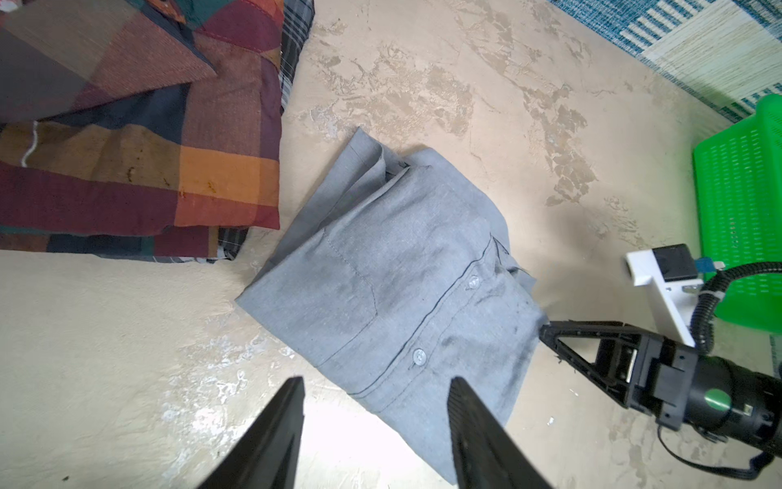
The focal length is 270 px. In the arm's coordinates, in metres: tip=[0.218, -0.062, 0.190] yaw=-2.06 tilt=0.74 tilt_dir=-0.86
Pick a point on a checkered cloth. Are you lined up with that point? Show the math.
Checkered cloth: at (139, 157)
Where the gripper would land, going straight down: (315, 337)
Gap right in the picture ~ -0.117 m
Gap up in the picture ~ 0.111 m
Picture right, in the arm's axes = (cos(yaw), sin(yaw)) = (cos(-2.06), sin(-2.06)) = (-0.470, -0.883)
Picture up, in the arm's axes = (-sin(yaw), cos(yaw)) = (0.883, -0.470)
Move = gap right * picture right + gap up * picture up = -0.117 * (-0.470, -0.883) + 0.111 * (0.883, -0.470) = (0.153, 0.051) m
Goal = tip + move = (0.218, -0.062) + (0.153, 0.051) = (0.371, -0.011) m
Length of the move = sqrt(0.153**2 + 0.051**2) = 0.161 m
Lined up (within 0.02 m)? 0.161 >= 0.02, so no
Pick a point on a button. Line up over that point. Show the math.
Button: at (419, 355)
Where the gripper would land, going straight down: (315, 337)
Gap right in the picture ~ 0.101 m
Gap up in the picture ~ -0.020 m
Picture right, in the arm's axes = (cos(yaw), sin(yaw)) = (cos(-2.06), sin(-2.06)) = (-0.470, -0.883)
Picture up, in the arm's axes = (-sin(yaw), cos(yaw)) = (0.883, -0.470)
Move = gap right * picture right + gap up * picture up = 0.101 * (-0.470, -0.883) + (-0.020) * (0.883, -0.470) = (-0.065, -0.080) m
Goal = tip + move = (0.218, -0.062) + (-0.065, -0.080) = (0.153, -0.142) m
Length of the move = sqrt((-0.065)**2 + (-0.080)**2) = 0.103 m
Lined up before the move (within 0.02 m)? 0.103 >= 0.02, so no
